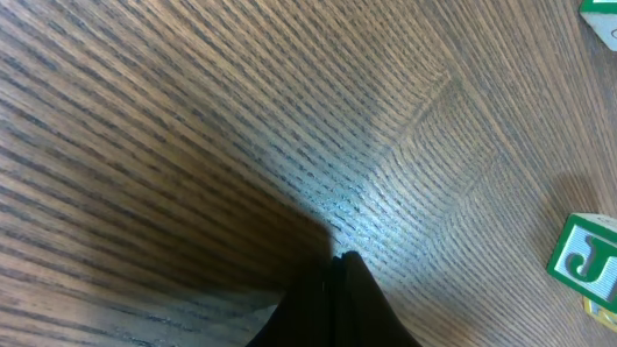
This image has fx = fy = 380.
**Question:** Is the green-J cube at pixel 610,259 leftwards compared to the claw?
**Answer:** no

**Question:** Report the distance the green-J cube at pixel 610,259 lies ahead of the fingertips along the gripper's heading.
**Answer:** 4 centimeters

